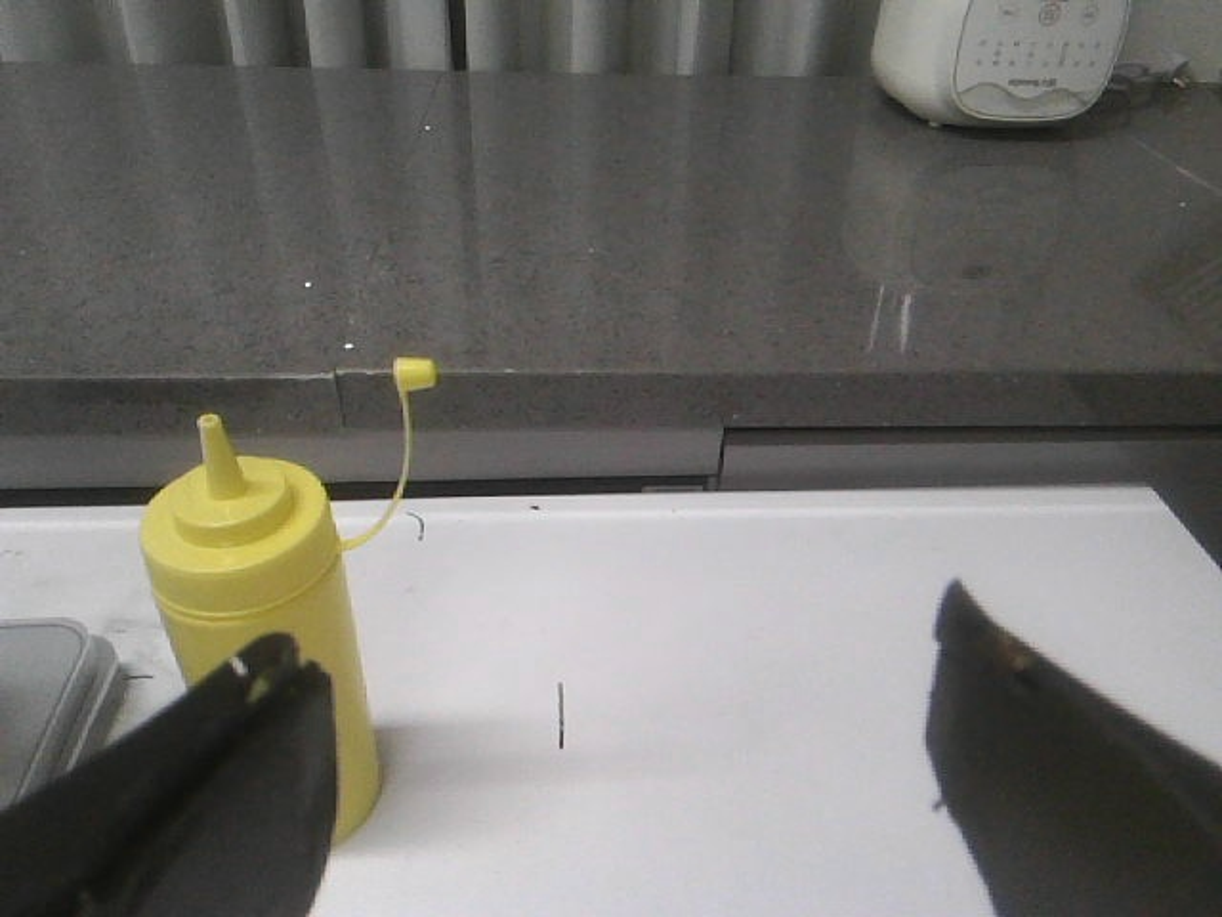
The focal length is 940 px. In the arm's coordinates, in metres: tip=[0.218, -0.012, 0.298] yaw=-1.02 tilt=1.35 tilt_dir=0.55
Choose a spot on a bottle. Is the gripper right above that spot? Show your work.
Bottle: at (239, 539)
Going straight down, the gripper lands: below the picture
Error right in the picture ≈ -0.123 m
Error up in the picture ≈ 0.154 m
Picture right, in the arm's axes = (cos(yaw), sin(yaw)) = (cos(-1.02), sin(-1.02)) = (0.523, -0.852)
Picture up, in the arm's axes = (-sin(yaw), cos(yaw)) = (0.852, 0.523)
Move = error right * picture right + error up * picture up = -0.123 * (0.523, -0.852) + 0.154 * (0.852, 0.523) = (0.067, 0.185) m
Target = tip + move = (0.218, -0.012) + (0.067, 0.185) = (0.285, 0.173) m
Length of the move = sqrt(0.067^2 + 0.185^2) = 0.197 m
Lined up (within 0.02 m)? 0.197 >= 0.02, so no
